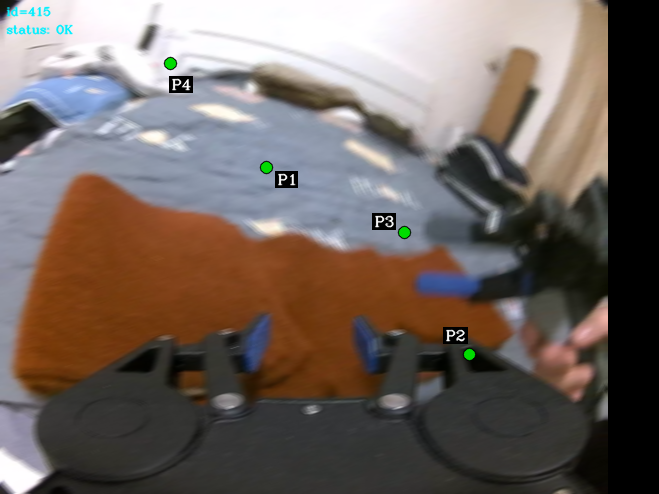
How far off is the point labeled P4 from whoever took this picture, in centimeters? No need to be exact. 135 cm.
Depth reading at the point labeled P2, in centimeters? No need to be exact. 8 cm.
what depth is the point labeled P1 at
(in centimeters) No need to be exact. 50 cm.
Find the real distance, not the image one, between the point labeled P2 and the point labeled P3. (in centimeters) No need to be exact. 43 cm.
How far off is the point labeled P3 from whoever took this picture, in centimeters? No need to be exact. 49 cm.
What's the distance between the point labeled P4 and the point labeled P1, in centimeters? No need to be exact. 158 cm.
